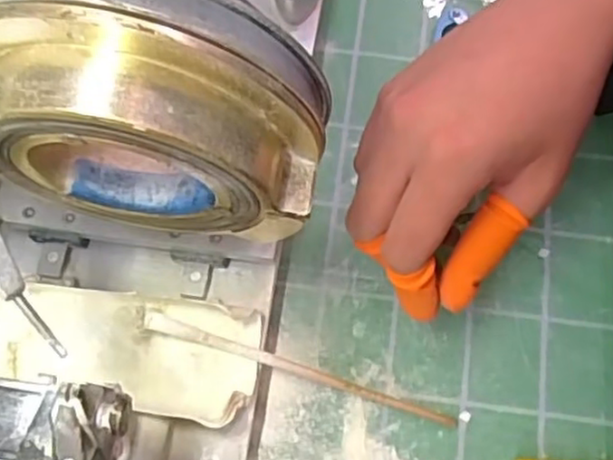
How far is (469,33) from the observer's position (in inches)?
11.37

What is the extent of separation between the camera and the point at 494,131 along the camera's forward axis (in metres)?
0.261

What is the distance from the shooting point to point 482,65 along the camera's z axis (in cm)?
27.1

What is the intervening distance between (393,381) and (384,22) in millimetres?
211

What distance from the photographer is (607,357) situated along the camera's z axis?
1.124 ft

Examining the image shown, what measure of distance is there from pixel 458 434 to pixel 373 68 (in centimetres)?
20.8

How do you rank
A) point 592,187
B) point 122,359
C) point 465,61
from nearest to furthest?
point 465,61
point 122,359
point 592,187

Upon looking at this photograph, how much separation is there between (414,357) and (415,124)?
13.5 cm

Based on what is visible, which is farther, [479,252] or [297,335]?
[297,335]

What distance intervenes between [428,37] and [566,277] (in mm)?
158

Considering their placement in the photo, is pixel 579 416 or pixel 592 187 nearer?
pixel 579 416

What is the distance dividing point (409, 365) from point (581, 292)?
0.326 ft

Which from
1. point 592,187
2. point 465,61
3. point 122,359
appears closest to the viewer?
point 465,61

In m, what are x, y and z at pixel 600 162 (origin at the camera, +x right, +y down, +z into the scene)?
(0.164, -0.038, 0.374)

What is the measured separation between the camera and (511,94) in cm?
26.5

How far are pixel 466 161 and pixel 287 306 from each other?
13.7 centimetres

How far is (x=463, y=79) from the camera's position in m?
0.270

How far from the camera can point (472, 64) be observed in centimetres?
27.3

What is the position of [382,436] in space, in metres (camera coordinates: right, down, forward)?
(0.038, 0.102, 0.334)

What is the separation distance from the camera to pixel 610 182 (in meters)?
0.369

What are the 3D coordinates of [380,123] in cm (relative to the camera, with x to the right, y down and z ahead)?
(3.2, -4.6, 29.3)

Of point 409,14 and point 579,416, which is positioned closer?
point 579,416

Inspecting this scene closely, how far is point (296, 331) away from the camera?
35.2 centimetres
